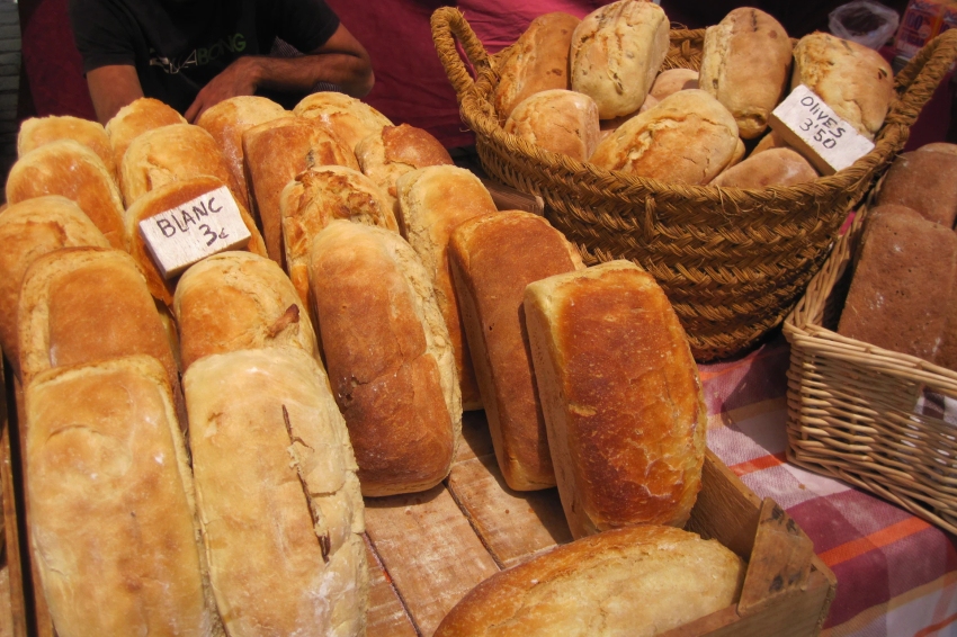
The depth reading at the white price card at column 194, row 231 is 74.7 centimeters.
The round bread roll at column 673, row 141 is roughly 9.0 centimeters across.
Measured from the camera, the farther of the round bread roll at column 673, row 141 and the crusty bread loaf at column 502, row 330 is the round bread roll.
